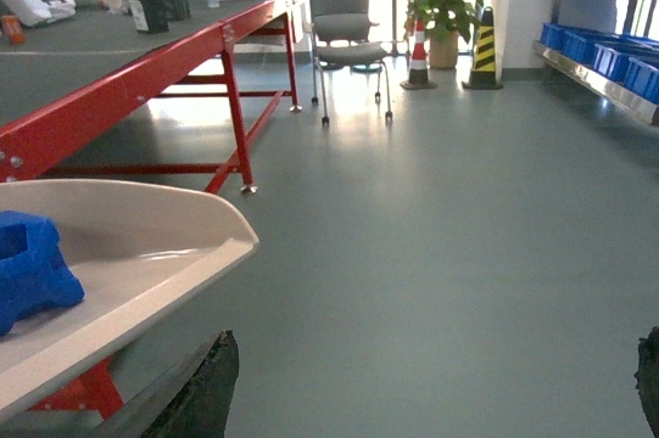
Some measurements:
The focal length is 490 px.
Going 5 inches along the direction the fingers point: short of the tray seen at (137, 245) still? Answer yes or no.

yes

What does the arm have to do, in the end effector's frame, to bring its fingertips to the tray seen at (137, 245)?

left: 6.7 inches, down: 3.4 inches, forward: 7.1 inches

